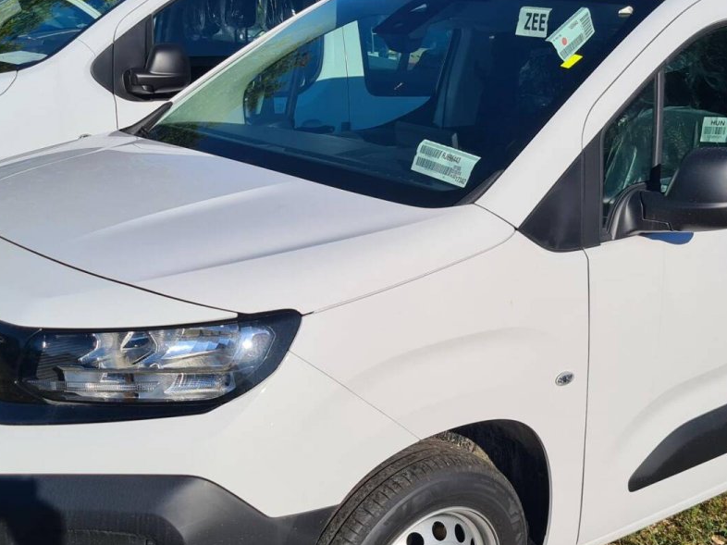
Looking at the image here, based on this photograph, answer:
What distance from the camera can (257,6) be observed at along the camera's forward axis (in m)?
6.08

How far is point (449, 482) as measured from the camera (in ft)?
8.14

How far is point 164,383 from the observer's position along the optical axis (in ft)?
7.27

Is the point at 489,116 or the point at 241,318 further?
the point at 489,116

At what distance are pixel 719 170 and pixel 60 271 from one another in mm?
1629

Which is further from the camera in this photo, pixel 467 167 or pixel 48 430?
pixel 467 167

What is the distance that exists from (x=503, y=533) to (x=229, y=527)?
2.67 feet

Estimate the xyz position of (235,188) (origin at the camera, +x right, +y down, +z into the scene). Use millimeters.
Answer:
(-337, -222, 2829)

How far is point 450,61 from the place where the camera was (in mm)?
3215

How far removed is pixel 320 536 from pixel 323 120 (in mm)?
1413

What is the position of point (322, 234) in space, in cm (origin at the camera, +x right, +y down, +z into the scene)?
(-9, -9, 247)

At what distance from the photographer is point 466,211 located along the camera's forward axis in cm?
258

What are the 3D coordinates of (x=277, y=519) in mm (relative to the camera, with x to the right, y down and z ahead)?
(-180, 523, 2229)

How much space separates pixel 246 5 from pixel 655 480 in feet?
13.0

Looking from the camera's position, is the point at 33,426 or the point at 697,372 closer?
the point at 33,426

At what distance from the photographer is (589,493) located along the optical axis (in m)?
2.85

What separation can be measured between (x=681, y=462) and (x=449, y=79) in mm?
1337

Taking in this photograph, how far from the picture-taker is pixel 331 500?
231cm

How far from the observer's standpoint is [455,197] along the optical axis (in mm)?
2655

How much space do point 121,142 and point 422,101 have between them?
1.01 meters

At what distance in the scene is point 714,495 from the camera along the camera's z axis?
3.28 meters
